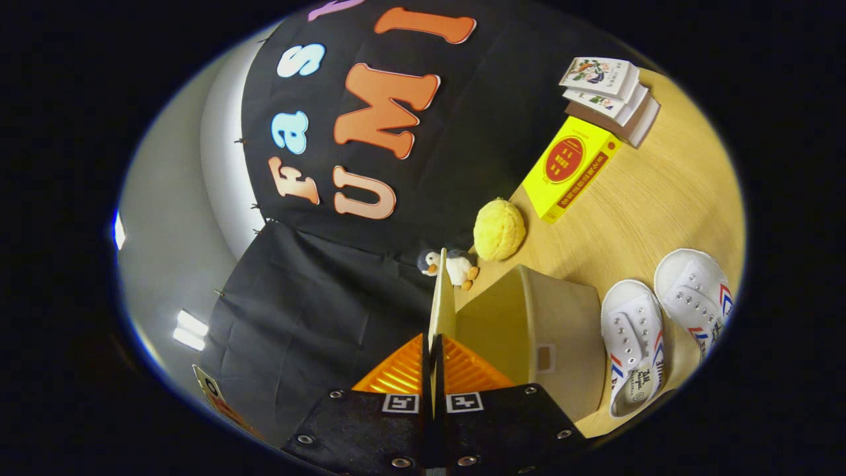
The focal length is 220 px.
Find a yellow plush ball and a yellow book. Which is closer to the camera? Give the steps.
Yellow plush ball: pixel (500, 227), depth ≈ 49.2 cm
Yellow book: pixel (583, 147), depth ≈ 30.8 cm
Comparison: 30.8 < 49.2
Answer: yellow book
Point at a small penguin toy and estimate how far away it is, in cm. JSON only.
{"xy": [462, 270], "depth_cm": 73.3}
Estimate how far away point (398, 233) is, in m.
1.07
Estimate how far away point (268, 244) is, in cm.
105.6
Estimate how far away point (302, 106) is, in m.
0.54
